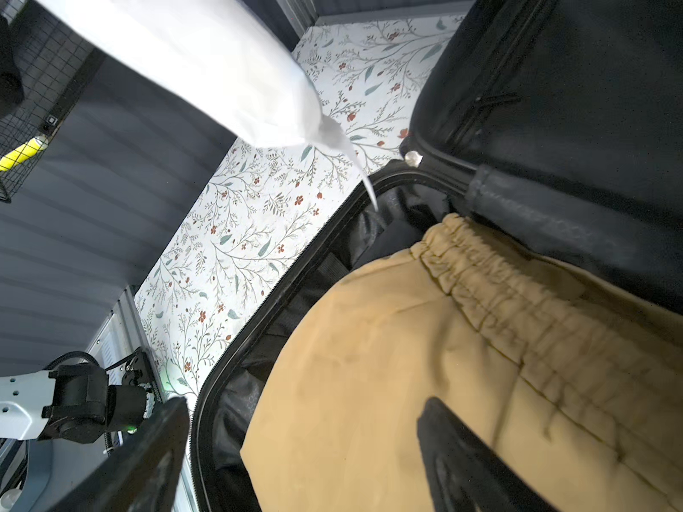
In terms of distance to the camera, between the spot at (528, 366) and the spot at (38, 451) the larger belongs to the spot at (38, 451).
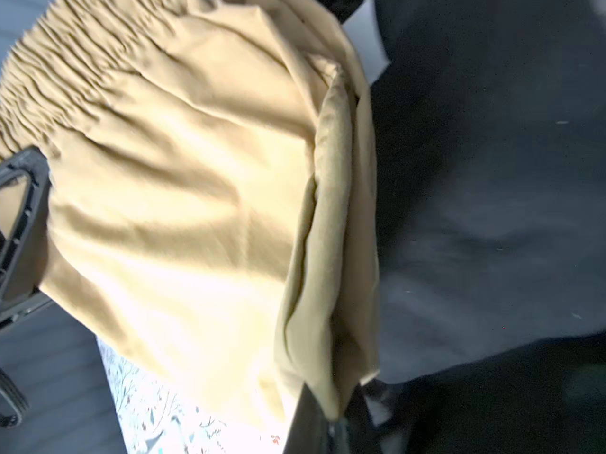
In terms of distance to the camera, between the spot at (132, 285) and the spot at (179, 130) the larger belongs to the spot at (132, 285).
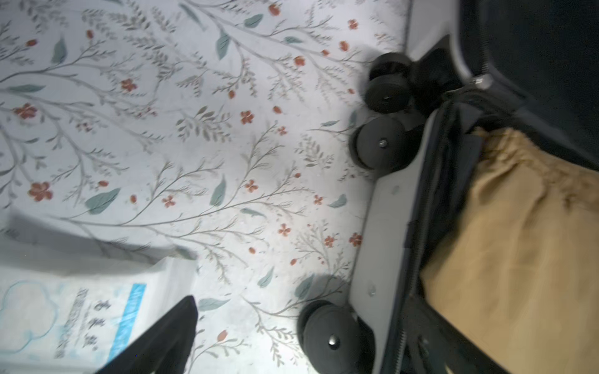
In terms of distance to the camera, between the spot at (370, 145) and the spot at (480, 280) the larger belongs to the spot at (370, 145).
